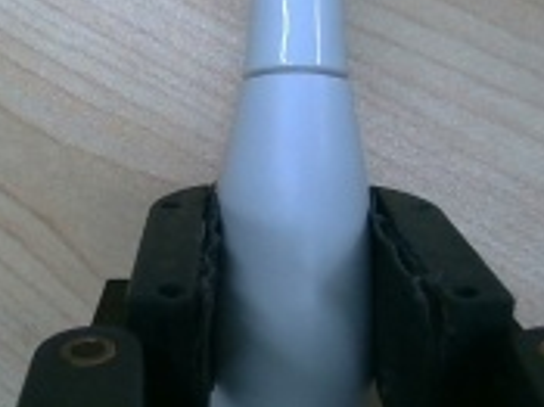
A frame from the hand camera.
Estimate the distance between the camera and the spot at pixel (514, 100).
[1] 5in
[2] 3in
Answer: [1]
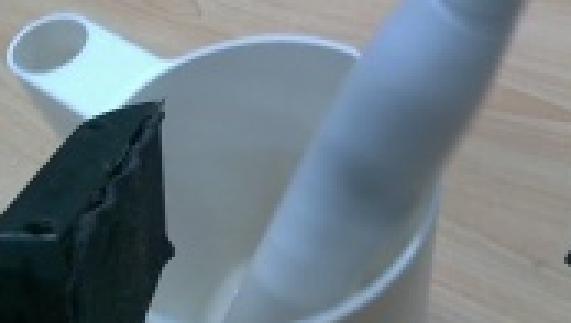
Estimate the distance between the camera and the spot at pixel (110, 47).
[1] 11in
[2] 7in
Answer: [2]
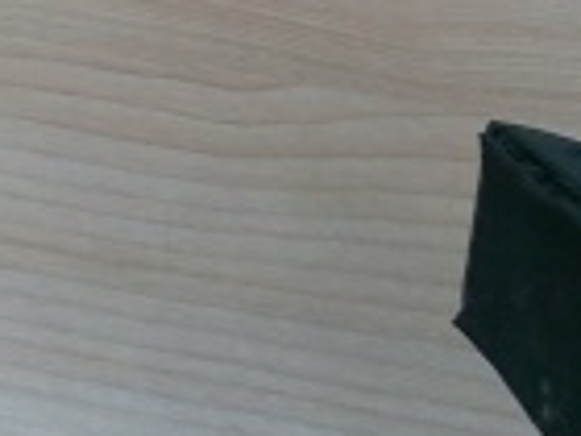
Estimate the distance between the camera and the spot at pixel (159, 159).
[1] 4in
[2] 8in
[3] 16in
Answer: [2]
